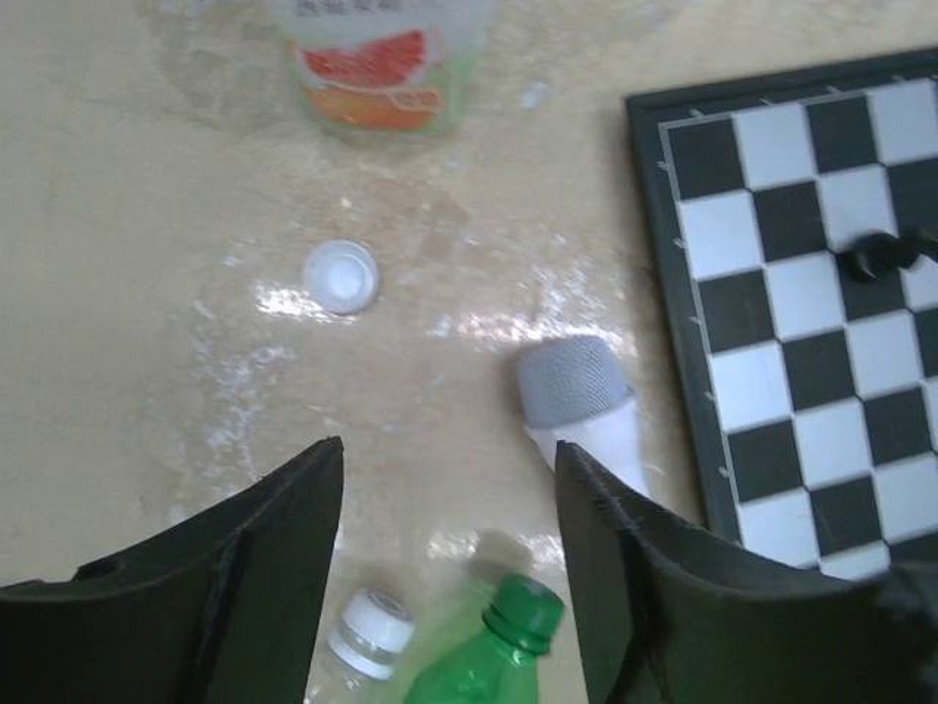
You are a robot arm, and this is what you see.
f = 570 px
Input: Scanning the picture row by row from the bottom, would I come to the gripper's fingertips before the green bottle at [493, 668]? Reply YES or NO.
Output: NO.
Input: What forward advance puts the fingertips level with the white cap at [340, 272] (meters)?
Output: 0.113 m.
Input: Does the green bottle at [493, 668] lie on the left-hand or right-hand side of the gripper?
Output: Right.
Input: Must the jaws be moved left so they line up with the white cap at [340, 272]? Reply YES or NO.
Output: YES.
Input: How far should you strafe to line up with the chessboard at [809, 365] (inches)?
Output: Right: 6.5 in.
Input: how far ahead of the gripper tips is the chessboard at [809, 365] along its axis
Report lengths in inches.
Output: 3.6 in.
